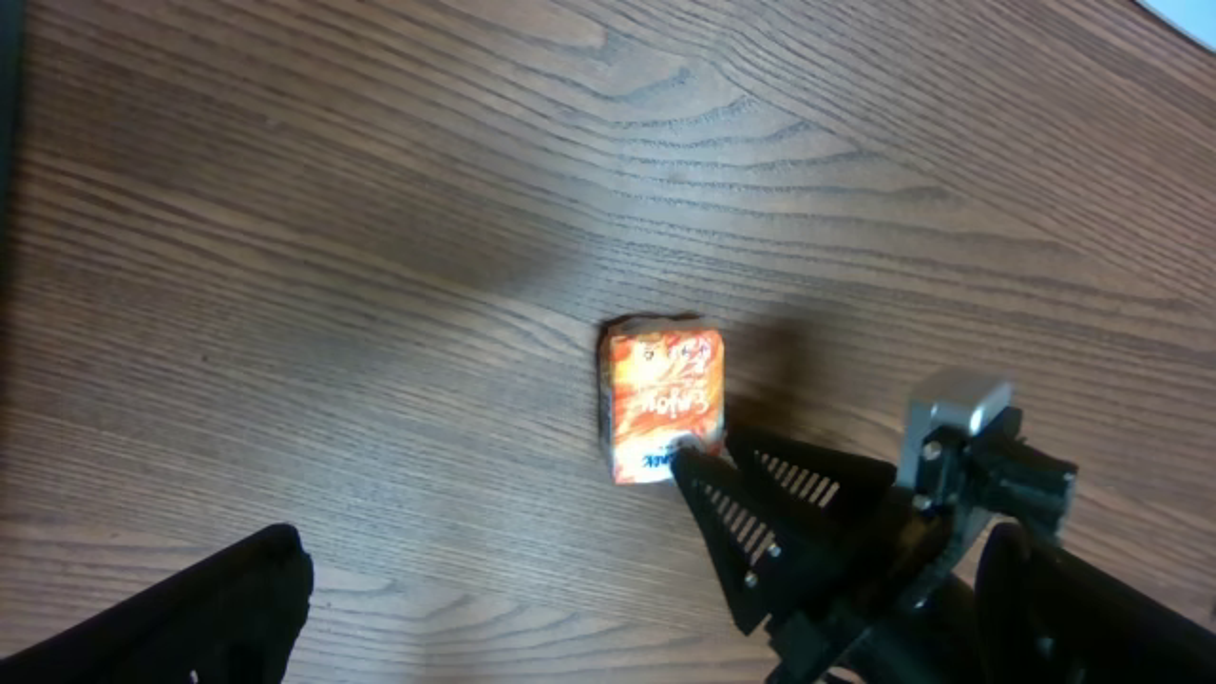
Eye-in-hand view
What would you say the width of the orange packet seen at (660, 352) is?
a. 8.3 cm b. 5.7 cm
b.
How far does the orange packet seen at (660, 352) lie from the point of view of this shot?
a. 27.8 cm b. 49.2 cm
a.
